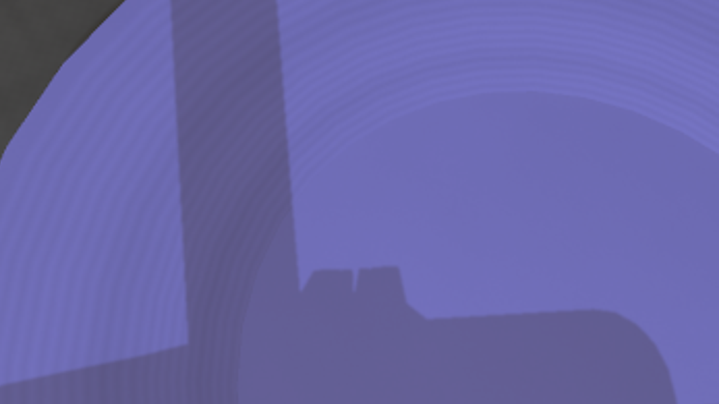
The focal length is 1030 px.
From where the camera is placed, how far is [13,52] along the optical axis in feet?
0.627

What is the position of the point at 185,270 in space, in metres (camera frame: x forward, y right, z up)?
(0.170, -0.029, -0.011)

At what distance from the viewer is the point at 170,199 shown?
0.567 feet

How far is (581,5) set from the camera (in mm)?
207

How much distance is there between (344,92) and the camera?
19.2 centimetres

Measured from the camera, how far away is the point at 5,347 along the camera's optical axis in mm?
152

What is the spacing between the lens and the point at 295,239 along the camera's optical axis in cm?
18.1

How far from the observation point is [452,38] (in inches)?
7.91

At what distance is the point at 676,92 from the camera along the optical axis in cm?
20.7
